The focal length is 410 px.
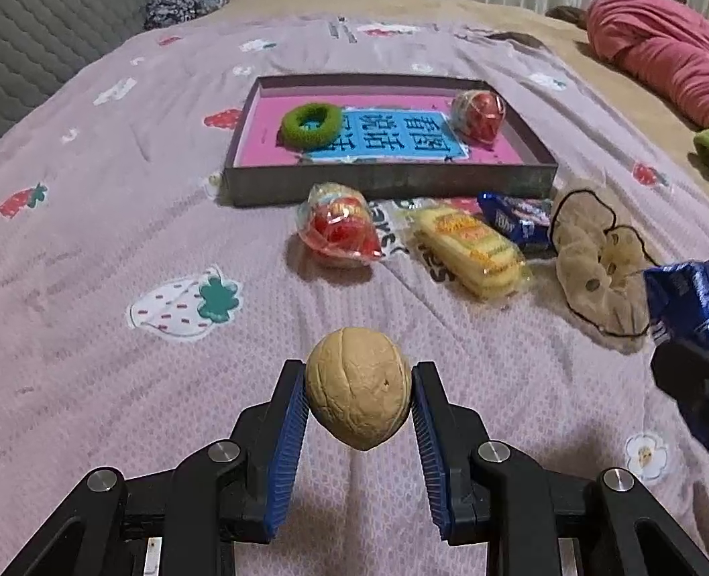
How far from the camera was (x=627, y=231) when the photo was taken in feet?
0.765

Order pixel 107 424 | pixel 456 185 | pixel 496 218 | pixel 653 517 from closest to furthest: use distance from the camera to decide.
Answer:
pixel 653 517, pixel 107 424, pixel 496 218, pixel 456 185

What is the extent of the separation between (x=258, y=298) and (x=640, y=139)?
56.5cm

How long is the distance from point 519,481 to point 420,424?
0.118ft

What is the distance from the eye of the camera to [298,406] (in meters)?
0.106

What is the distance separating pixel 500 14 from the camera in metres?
1.144

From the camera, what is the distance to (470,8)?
1.185 meters

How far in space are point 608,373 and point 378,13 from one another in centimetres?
111.5

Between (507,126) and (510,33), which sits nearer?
(507,126)

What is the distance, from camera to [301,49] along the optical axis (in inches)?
24.30

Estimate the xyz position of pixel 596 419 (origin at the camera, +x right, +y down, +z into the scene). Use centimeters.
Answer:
(13.0, 7.3, 18.9)

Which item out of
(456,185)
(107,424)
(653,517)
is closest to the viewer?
(653,517)

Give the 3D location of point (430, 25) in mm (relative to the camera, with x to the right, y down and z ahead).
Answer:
(181, -625, 834)

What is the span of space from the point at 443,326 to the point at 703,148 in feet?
1.955

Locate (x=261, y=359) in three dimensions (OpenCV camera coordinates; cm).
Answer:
(-5.2, 4.0, 22.5)

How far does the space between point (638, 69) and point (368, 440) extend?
1.060 m

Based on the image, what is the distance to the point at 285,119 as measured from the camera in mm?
405

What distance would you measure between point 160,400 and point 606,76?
0.993 meters

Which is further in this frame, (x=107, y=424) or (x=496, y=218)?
(x=496, y=218)

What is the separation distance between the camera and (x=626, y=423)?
187mm

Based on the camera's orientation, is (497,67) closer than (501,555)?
No

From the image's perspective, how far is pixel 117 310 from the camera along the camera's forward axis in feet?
0.774

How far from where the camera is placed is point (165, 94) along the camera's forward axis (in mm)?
496
